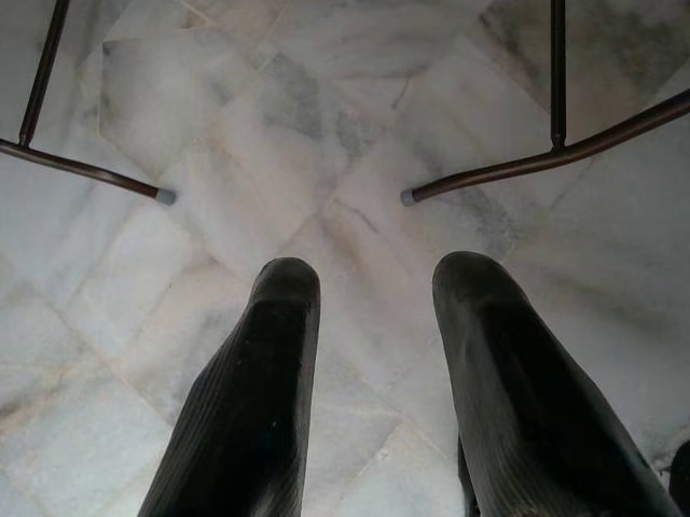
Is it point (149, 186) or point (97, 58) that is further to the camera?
point (97, 58)

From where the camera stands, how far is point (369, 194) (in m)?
0.740

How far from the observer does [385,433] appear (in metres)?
0.657

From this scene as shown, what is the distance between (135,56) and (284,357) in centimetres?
101.6

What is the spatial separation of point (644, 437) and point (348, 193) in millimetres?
547

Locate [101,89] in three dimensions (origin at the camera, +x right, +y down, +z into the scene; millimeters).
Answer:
(-482, -340, 885)

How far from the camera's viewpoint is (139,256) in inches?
30.94

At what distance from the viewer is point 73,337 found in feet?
2.546

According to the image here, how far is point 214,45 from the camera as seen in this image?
34.08 inches

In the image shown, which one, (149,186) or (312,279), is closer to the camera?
(312,279)

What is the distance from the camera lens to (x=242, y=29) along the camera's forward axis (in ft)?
2.835

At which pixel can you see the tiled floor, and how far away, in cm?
[322,128], 78.3 cm

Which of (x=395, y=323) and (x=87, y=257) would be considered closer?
(x=395, y=323)

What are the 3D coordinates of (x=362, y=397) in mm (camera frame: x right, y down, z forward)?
(24, 203, 672)

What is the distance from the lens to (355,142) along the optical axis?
76.7 cm

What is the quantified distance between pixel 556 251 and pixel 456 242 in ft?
0.486

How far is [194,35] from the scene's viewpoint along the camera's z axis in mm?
879

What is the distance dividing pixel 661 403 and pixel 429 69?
0.624 m
